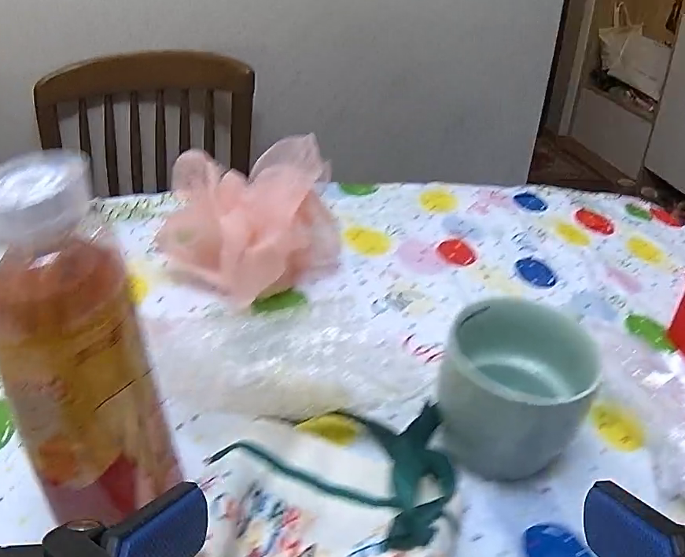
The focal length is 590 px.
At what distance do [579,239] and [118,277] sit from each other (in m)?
0.475

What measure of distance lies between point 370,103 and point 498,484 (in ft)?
3.530

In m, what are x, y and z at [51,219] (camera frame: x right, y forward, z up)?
(-0.096, 0.177, 0.022)

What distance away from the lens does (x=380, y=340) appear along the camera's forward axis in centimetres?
40.6

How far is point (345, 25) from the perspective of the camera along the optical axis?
1147mm

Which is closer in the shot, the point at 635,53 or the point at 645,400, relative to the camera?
the point at 645,400

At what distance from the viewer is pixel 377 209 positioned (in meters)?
0.572

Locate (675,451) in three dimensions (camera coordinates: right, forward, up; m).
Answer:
(0.194, 0.293, -0.098)

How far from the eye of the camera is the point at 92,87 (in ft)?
3.412

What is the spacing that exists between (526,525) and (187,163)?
0.331 m

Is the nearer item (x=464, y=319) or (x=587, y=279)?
(x=464, y=319)

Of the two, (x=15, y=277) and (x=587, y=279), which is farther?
(x=587, y=279)

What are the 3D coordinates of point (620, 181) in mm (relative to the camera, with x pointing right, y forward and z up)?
(1277, 2506, 480)

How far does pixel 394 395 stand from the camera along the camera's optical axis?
341 mm

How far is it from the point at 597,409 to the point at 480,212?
0.273m

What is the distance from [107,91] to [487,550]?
108.2cm

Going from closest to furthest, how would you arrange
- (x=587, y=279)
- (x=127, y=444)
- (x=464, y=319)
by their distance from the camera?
1. (x=127, y=444)
2. (x=464, y=319)
3. (x=587, y=279)

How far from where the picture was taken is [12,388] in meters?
0.190

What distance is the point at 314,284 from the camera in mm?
457

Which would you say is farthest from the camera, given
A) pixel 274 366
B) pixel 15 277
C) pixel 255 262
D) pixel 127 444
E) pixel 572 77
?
pixel 572 77

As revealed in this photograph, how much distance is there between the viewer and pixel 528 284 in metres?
0.481

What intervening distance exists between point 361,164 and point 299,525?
3.734 ft

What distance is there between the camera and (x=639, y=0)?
8.594 feet
